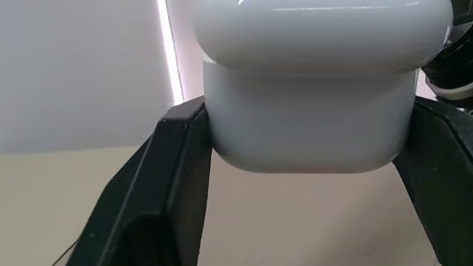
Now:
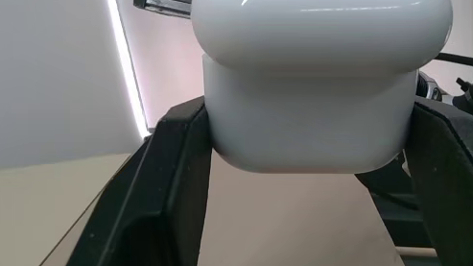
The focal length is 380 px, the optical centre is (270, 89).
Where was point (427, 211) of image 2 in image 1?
on the gripper
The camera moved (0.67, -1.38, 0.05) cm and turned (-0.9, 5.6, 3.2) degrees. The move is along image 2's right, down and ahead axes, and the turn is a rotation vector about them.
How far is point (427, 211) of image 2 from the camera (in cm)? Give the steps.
Match in image 1: it moves with the camera, so can't triangulate
Estimated depth ≈ 8.2 cm
